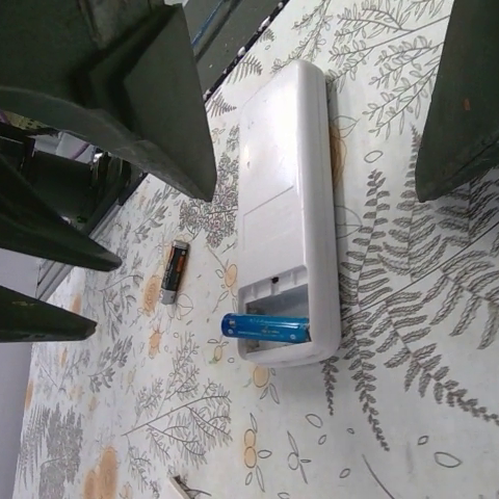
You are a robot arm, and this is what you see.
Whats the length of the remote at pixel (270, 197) Roughly 131 mm.
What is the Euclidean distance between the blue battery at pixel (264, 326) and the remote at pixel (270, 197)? Roughly 56 mm.
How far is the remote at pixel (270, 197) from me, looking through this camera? Roughly 194 mm.
